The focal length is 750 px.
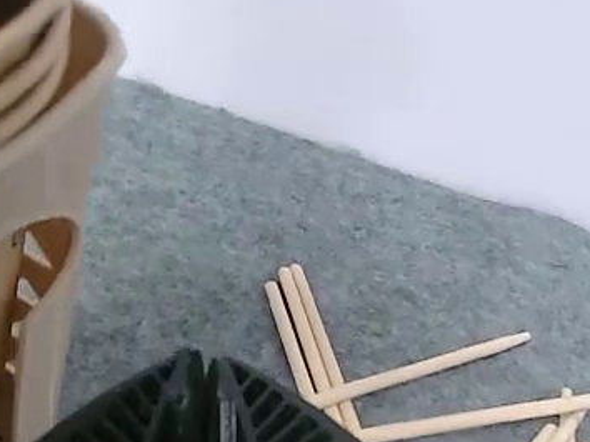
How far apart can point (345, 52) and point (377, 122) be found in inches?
1.81

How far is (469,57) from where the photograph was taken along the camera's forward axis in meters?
0.397

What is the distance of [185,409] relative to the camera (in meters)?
0.115

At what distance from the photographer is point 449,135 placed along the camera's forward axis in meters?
0.427

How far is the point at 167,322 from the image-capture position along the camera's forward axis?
0.309 m

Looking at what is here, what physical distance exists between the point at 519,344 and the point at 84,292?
0.195m

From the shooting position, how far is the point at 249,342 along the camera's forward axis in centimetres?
31.3

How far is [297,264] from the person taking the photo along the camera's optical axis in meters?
0.356

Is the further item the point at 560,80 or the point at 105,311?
the point at 560,80

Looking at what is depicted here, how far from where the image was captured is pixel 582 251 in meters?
0.417

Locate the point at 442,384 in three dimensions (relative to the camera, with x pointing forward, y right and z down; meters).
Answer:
(0.322, 0.061, 0.068)

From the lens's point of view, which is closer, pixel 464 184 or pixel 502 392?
pixel 502 392

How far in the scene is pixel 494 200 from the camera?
0.446 metres

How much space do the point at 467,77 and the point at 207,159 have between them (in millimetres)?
143

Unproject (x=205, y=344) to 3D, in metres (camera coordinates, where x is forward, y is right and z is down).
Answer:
(0.306, -0.036, 0.050)

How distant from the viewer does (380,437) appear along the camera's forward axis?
29.2 cm

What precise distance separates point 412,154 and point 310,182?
0.070 m

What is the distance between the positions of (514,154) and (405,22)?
9.9 centimetres

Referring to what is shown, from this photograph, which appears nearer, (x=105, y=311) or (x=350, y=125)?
(x=105, y=311)

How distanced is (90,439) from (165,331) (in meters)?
0.205

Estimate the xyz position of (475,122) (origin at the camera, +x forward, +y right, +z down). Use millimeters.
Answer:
(420, 98, -54)
